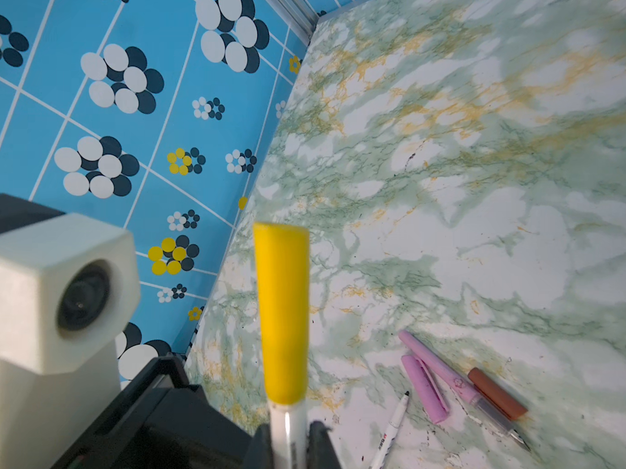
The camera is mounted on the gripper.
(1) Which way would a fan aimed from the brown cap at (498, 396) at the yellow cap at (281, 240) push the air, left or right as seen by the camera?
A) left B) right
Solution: A
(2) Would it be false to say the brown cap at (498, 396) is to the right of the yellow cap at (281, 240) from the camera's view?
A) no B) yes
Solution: A
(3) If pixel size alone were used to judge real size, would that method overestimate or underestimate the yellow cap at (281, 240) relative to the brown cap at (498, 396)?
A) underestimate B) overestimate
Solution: B
